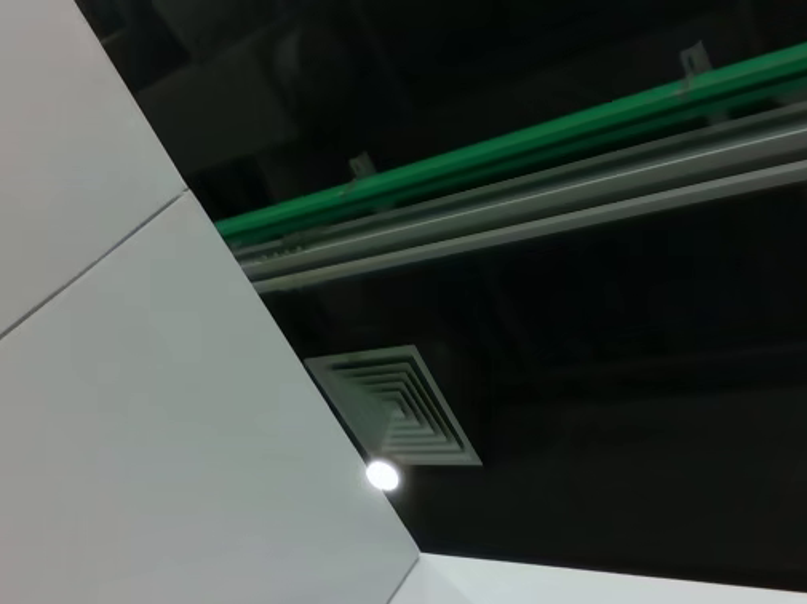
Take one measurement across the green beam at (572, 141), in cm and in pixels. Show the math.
Real span ≈ 8.9 cm
Opposite edges: (565, 116), (577, 156)
Span in pixels = √((577 - 565)² + (156 - 116)²) = 42 px
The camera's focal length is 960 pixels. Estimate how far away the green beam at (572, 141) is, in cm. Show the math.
Depth = focal length · real span / span in pixels = 960 · 8.9 / 42 = 203.4 cm
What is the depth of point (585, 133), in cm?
210.0
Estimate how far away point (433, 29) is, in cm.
229.3
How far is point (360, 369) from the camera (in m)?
3.279
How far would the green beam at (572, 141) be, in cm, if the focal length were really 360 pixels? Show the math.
Depth = focal length · real span / span in pixels = 360 · 8.9 / 42 = 76.3 cm
